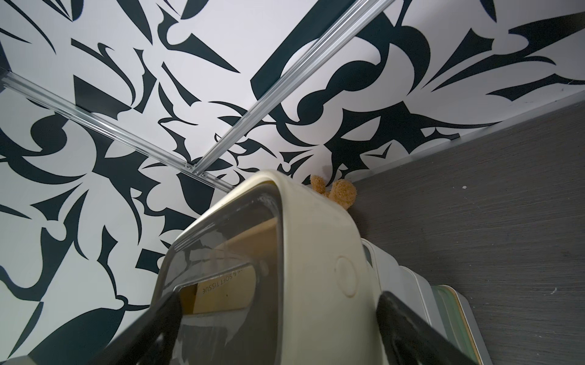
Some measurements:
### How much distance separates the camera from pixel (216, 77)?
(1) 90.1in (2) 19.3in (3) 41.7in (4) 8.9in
2

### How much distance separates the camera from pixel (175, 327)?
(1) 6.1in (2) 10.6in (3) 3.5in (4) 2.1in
3

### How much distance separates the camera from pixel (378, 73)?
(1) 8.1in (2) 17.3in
2

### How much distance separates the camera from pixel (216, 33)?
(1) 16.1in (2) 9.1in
1

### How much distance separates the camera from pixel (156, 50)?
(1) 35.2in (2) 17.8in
2

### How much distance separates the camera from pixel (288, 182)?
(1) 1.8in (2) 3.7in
2

